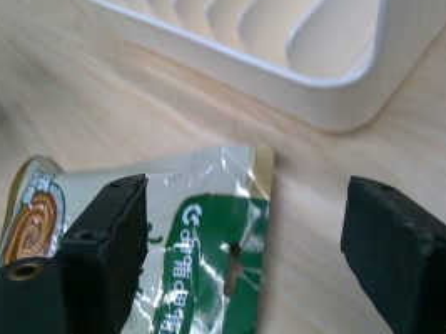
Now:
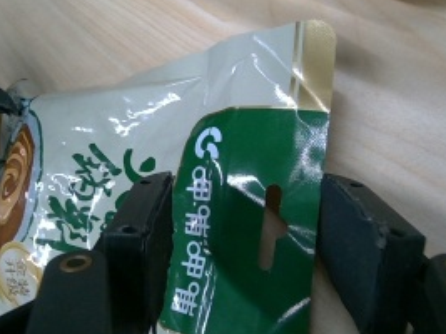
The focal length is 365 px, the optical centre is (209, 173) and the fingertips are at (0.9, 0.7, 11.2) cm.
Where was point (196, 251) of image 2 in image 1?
[180, 288]
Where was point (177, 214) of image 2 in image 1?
[168, 262]
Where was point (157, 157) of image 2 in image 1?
[154, 223]
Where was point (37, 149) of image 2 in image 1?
[60, 212]
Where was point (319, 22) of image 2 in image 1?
[264, 145]
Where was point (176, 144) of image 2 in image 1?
[167, 214]
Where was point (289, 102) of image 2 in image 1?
[245, 193]
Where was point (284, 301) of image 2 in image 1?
[240, 319]
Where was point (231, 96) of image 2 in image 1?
[208, 185]
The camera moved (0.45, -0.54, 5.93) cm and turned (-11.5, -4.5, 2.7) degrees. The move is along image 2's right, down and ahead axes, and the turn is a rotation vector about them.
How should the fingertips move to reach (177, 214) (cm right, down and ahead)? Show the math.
Same point in image 1: (168, 262)
Lens distortion: small
With the camera's turn undone = (168, 262) rotated by (11.5, 4.5, -2.7) degrees = (200, 188)
Disparity in y = 188 - 214 = -26 px
Pixels from centre = 188 - 173 = 15 px
Depth = (focal length · move down - pixels from centre · move ahead) / disparity = (365 · (-0.54) - 15 · 5.93) / (-26) = (-197.1 - 88.95) / (-26) = -286.05 / (-26) = 11.0 cm
Right of the camera = (x - centre x) · depth / focal length = (177 - 209) · 11.0 / 365 = -1.0 cm
Down from the camera = (y - centre y) · depth / focal length = (214 - 173) · 11.0 / 365 = 1.2 cm
From the fingertips = (right, down, depth) - fingertips = (-1.0, 1.2, 11.0) - (0.9, 0.7, 11.2) = (-1.9, 0.5, -0.2) cm
Would closing now pinch that exact spot? yes
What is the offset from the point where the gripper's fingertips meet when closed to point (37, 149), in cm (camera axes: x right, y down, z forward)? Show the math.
Same point in image 1: (60, 212)
Lens distortion: small
With the camera's turn undone = (60, 212) rotated by (11.5, 4.5, -2.7) degrees = (93, 145)
Disparity in x = 93 - 37 = 56 px
Pixels from centre = 93 - 209 = -116 px
Depth = (focal length · move right - pixels from centre · move ahead) / disparity = (365 · 0.45 - (-116) · 5.93) / 56 = (164.25 - (-687.88)) / 56 = 852.13 / 56 = 15.2 cm
Right of the camera = (x - centre x) · depth / focal length = (37 - 209) · 15.2 / 365 = -7.2 cm
Down from the camera = (y - centre y) · depth / focal length = (149 - 173) · 15.2 / 365 = -1.0 cm
From the fingertips = (right, down, depth) - fingertips = (-7.2, -1.0, 15.2) - (0.9, 0.7, 11.2) = (-8.1, -1.7, 4.0) cm
Would closing now pinch that exact spot? no
